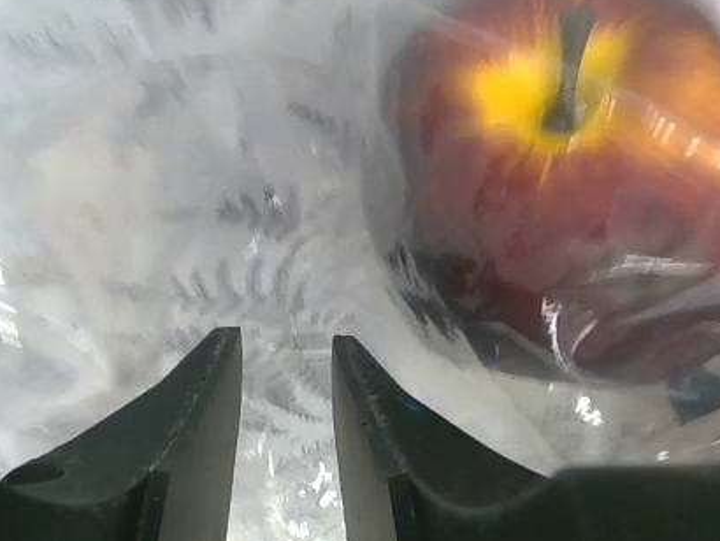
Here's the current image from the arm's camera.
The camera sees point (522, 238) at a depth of 18 centimeters.
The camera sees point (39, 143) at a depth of 15 centimeters.
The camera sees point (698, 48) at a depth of 15 centimeters.
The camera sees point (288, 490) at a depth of 26 centimeters.
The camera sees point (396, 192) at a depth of 17 centimeters.
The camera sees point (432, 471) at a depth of 8 centimeters.
